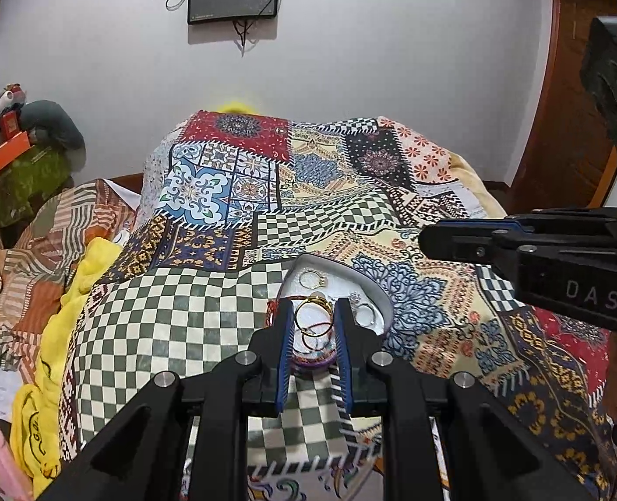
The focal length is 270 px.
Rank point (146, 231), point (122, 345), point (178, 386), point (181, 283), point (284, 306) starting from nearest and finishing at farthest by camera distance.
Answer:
point (178, 386) < point (284, 306) < point (122, 345) < point (181, 283) < point (146, 231)

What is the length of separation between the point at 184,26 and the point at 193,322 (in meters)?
1.325

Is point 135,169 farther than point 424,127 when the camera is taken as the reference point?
No

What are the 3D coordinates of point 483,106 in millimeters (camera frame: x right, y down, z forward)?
(1170, -953, 1332)

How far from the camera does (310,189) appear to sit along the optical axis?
50.7 cm

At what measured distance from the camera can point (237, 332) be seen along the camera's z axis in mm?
218

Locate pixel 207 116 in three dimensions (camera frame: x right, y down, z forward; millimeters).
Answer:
(-251, -328, 572)

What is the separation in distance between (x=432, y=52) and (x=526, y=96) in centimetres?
97.5

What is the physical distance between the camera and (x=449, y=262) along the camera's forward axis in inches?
10.44

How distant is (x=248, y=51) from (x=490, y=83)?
1.512m

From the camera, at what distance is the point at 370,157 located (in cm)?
62.2

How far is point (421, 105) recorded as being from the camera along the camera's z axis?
1.303m

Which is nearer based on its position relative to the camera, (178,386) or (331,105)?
(178,386)

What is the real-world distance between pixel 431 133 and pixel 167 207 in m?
1.610

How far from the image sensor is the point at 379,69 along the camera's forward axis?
3.727ft

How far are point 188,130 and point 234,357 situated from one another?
1.860 ft

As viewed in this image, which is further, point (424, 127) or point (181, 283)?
point (424, 127)

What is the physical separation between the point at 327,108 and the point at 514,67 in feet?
4.699

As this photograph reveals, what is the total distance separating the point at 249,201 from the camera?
1.423ft

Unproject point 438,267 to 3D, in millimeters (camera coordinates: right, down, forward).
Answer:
(141, 19, 269)

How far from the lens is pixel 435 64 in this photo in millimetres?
1123

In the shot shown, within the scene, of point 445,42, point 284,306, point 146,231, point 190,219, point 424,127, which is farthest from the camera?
point 424,127

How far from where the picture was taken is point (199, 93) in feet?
3.515
